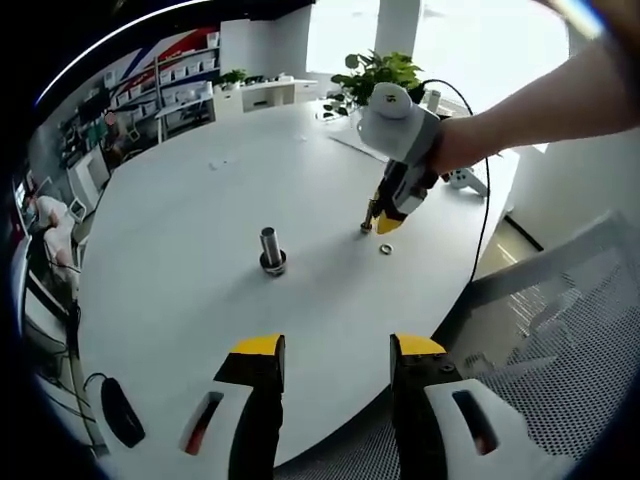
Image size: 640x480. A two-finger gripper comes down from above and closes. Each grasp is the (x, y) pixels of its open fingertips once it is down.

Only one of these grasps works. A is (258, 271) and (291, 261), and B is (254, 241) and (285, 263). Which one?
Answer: B

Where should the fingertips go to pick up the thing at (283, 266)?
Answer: [[255, 254], [286, 246]]

